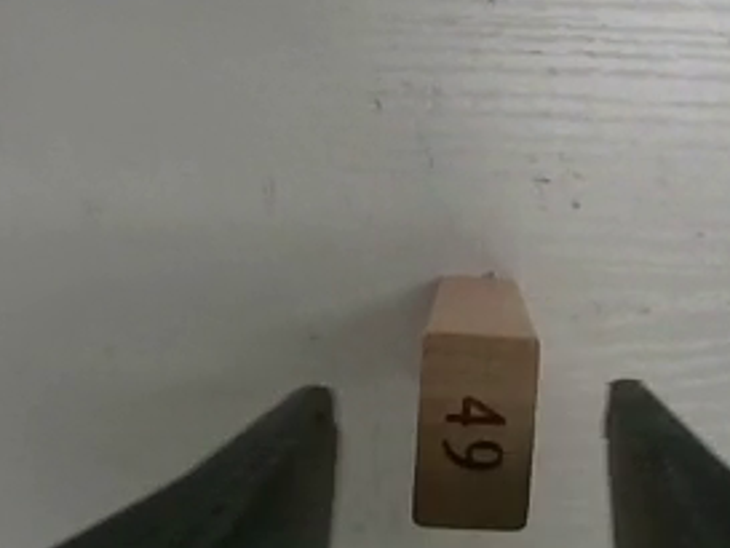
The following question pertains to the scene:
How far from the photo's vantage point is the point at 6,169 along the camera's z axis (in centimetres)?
20.7

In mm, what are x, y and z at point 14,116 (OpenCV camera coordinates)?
(-64, -29, 206)

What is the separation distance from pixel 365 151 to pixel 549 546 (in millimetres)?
84

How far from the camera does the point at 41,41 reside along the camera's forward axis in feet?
0.67

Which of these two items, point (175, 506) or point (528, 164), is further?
point (528, 164)

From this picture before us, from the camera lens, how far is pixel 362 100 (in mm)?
199

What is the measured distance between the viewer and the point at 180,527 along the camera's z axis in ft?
0.32

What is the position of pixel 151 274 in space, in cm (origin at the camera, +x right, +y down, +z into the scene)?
(-4.0, 0.0, 20.6)

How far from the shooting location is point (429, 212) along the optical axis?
0.20m

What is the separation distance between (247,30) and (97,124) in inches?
1.30

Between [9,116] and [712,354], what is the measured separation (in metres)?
0.14

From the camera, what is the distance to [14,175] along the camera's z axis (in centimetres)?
20.7

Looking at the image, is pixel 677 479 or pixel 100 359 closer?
pixel 677 479

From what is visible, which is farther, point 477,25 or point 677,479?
point 477,25

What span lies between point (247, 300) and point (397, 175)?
37mm

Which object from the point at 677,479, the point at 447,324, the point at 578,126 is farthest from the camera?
the point at 578,126

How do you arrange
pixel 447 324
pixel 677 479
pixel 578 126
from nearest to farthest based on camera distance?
pixel 677 479, pixel 447 324, pixel 578 126

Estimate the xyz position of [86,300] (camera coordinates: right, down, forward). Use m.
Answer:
(-0.052, 0.005, 0.208)

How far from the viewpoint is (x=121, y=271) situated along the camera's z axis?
8.13 inches

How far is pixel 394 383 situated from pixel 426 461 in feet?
0.24

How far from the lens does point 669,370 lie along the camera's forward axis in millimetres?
198

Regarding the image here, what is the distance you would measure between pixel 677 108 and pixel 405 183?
0.05 metres

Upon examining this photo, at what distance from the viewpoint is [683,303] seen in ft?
0.65
